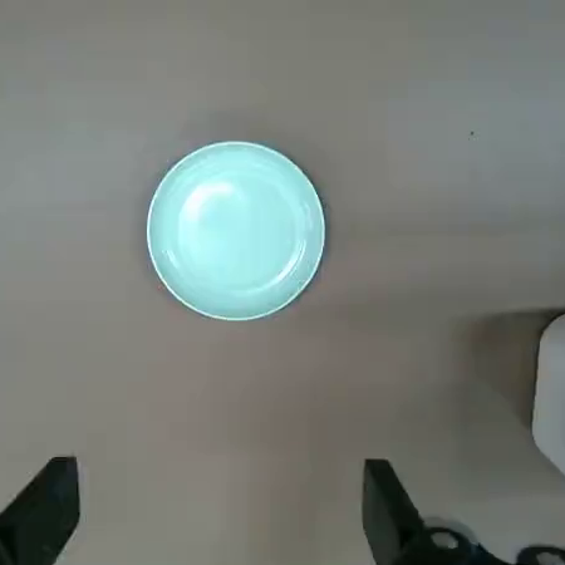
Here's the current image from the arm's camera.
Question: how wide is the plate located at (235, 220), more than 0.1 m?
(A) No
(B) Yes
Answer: B

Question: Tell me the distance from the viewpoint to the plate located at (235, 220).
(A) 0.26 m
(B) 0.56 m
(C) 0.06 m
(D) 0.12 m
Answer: B

